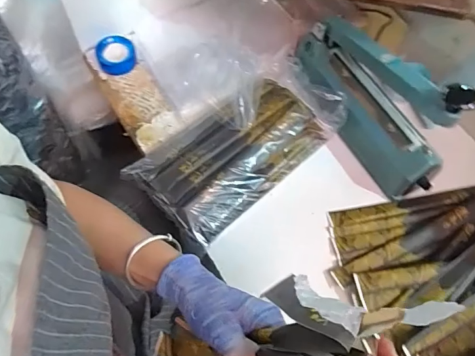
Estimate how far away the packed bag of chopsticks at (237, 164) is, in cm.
59.3
